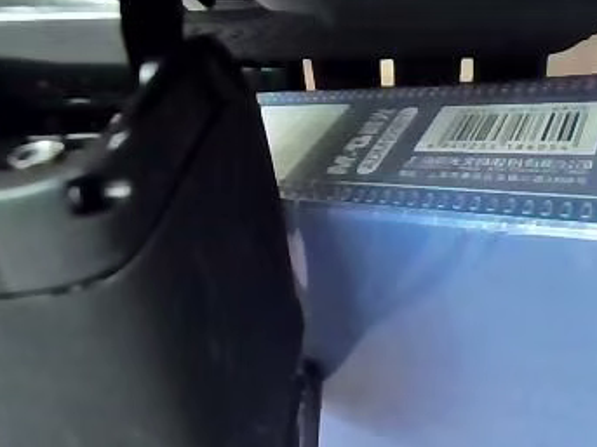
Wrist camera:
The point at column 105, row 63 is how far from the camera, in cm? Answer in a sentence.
The point at column 105, row 63 is at a depth of 5.8 cm.
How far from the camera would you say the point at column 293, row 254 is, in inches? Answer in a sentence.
Looking through the camera, the point at column 293, row 254 is about 3.4 in away.
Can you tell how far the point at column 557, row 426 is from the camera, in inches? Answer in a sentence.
The estimated depth of the point at column 557, row 426 from the camera is 3.3 in.
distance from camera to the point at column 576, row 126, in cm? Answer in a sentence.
The camera is separated from the point at column 576, row 126 by 7.3 cm.
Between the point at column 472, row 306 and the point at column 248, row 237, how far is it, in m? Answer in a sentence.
The estimated distance from the point at column 472, row 306 to the point at column 248, row 237 is 0.035 m.
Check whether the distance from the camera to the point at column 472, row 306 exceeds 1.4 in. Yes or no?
Yes
